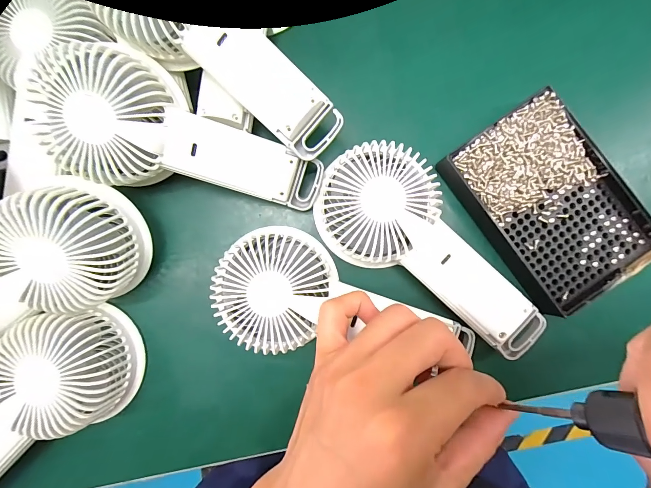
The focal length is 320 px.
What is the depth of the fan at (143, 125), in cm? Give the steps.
Endpoints: (23, 86), (319, 185)
True size ≈ 21.2 cm
Size in the image = √((319 - 23)² + (185 - 86)²) = 312 px
Depth = focal length × true size / size in the image = 320 × 21.2 / 312 = 21.7 cm
